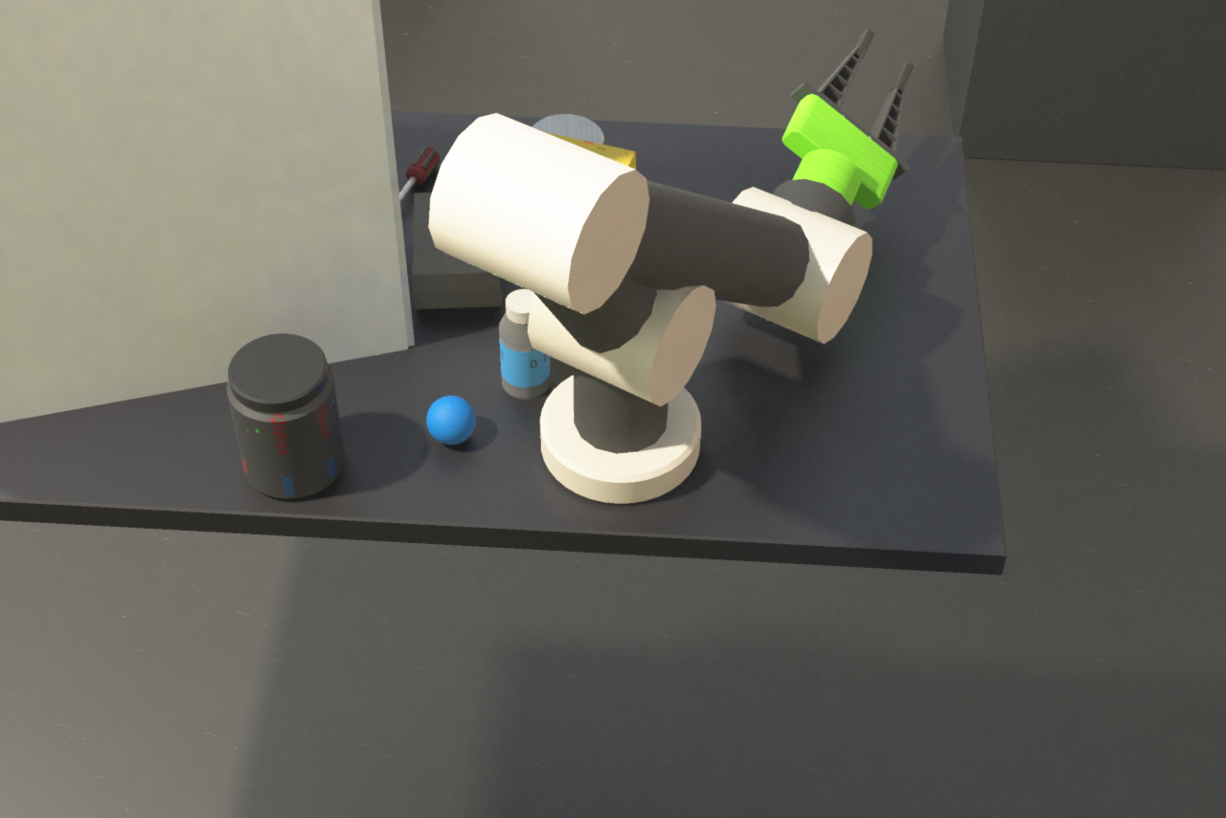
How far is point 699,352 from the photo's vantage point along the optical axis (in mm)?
1503

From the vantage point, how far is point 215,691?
2443 mm

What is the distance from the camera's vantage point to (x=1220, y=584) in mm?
2579

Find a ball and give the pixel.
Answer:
(450, 420)

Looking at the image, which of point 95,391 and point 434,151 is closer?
point 95,391

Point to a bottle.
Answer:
(517, 352)

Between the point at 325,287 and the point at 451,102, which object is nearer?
the point at 325,287

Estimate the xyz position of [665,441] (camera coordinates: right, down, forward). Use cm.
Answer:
(4.5, 2.7, 155.2)

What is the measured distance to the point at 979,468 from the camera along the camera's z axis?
158.0cm

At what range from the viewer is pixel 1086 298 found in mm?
2980

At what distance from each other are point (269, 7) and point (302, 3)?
0.025 meters

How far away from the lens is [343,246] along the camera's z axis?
1.566m

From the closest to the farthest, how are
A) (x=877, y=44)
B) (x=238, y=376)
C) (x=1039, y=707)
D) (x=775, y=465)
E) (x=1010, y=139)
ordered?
1. (x=238, y=376)
2. (x=775, y=465)
3. (x=1039, y=707)
4. (x=1010, y=139)
5. (x=877, y=44)

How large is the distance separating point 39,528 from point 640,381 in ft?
4.869

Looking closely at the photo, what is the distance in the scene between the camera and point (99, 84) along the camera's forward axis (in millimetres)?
1387

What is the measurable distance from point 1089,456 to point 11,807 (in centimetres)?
160.8

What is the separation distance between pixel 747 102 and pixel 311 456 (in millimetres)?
1977

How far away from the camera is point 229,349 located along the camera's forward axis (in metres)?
1.617

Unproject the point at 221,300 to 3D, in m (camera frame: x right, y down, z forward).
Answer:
(-0.339, -0.094, 1.573)
